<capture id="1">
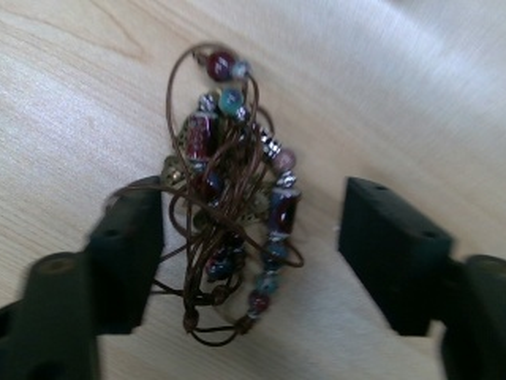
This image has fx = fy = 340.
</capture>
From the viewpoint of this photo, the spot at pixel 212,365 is 5 inches away.
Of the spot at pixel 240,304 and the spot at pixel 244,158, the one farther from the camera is the spot at pixel 240,304.
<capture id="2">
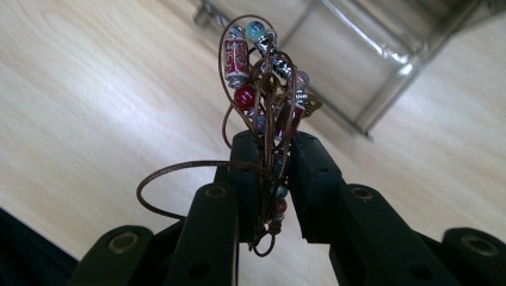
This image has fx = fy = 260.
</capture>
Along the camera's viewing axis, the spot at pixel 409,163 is 7 inches out.
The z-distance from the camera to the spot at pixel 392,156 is 7 inches.
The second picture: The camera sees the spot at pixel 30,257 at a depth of 8 inches.
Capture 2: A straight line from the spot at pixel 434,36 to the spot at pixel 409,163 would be 3 inches long.
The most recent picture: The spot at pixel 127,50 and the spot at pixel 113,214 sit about 5 inches from each other.
